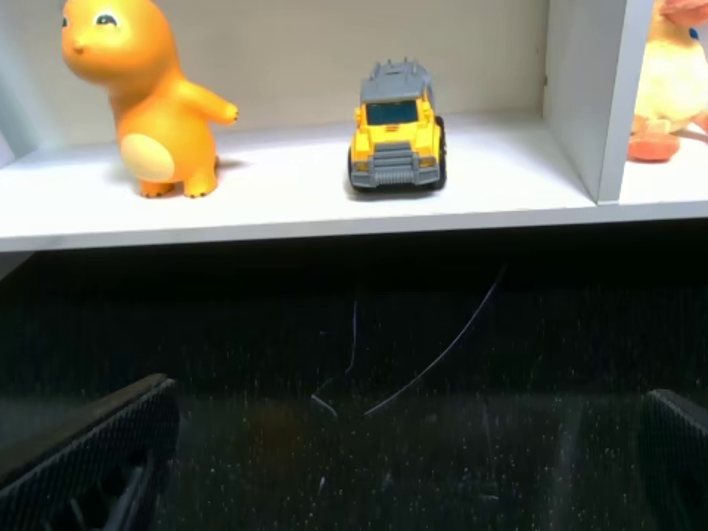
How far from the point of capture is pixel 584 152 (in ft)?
0.977

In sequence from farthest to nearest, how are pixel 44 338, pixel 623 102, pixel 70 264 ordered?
pixel 70 264
pixel 44 338
pixel 623 102

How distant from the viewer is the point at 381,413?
0.938 feet

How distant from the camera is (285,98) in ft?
1.548

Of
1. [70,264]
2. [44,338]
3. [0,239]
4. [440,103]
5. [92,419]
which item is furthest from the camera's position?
[70,264]

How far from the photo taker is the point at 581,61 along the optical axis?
0.295 metres

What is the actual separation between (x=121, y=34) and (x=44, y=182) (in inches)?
8.60

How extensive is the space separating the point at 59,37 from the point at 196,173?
247mm

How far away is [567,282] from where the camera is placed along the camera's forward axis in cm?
36.3

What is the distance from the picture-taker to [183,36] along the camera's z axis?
0.451 meters

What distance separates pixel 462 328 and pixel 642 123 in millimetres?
195

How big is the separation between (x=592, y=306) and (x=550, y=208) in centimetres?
10.1

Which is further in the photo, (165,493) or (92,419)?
(165,493)

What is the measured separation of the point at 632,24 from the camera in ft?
0.740

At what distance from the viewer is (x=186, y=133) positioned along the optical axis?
0.342 meters

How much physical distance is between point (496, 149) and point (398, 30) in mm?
148

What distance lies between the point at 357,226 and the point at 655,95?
234 mm

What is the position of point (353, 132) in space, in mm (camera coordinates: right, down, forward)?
(0, -125, 448)

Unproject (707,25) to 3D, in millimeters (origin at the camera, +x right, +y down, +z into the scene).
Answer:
(273, -186, 349)

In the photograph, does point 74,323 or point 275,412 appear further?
point 74,323

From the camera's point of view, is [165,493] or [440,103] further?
[440,103]

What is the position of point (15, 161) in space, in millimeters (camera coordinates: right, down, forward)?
(-351, -108, 517)

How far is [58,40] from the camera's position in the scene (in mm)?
471
